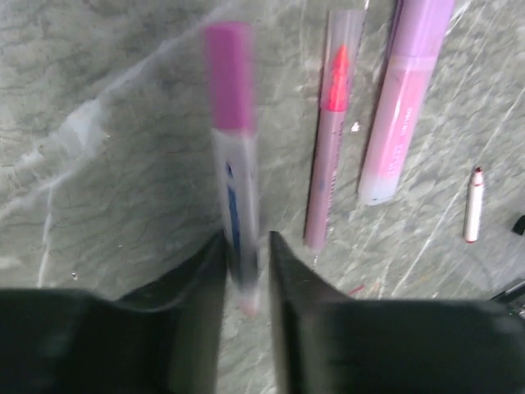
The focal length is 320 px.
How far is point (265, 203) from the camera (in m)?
0.157
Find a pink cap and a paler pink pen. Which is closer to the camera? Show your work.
Pink cap: pixel (228, 38), depth ≈ 8.9 cm
Paler pink pen: pixel (423, 20), depth ≈ 13.2 cm
Comparison: 8.9 < 13.2
Answer: pink cap
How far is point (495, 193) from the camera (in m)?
0.284
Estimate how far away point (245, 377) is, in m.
0.220
